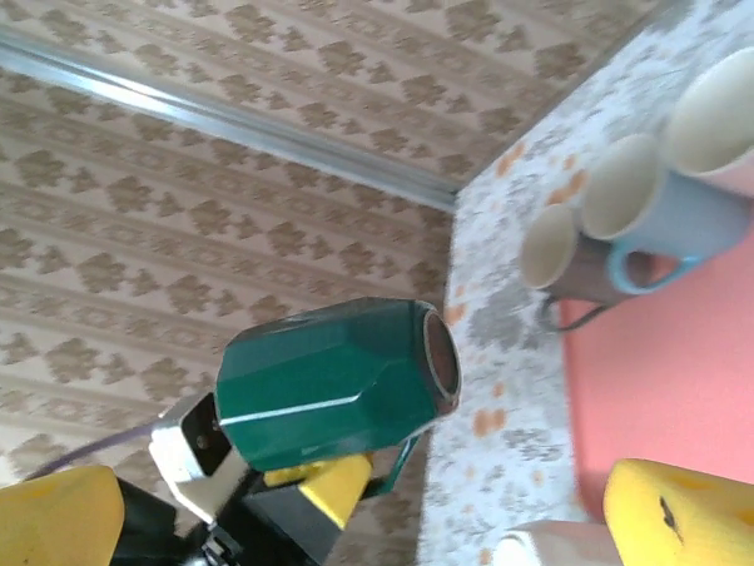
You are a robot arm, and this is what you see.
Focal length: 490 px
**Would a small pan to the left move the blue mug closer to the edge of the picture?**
yes

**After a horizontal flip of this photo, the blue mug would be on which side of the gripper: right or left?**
left

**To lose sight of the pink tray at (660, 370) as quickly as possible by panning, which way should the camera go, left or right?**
left

